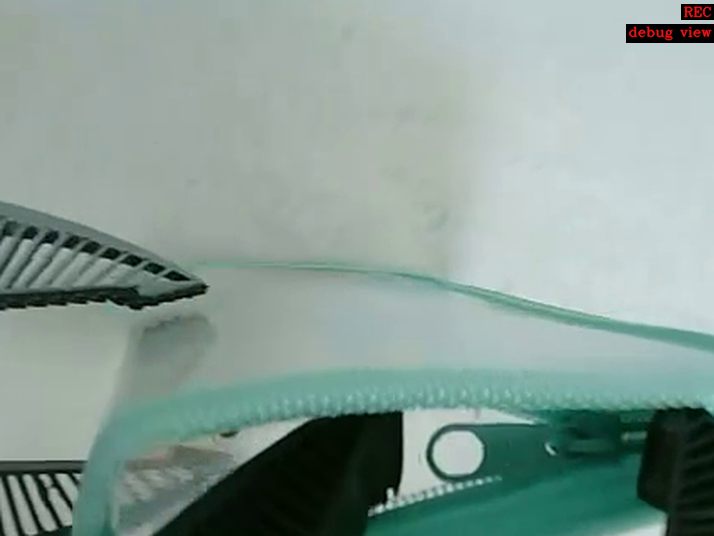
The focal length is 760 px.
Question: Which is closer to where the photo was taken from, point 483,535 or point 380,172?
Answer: point 483,535

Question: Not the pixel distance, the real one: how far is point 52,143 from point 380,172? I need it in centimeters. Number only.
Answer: 10.9

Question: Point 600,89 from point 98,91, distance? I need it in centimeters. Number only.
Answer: 17.7

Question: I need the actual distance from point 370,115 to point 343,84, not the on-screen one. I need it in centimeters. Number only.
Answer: 1.4

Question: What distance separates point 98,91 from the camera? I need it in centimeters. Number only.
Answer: 26.8

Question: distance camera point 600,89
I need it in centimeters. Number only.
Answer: 27.6

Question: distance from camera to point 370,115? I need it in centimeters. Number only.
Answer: 27.2

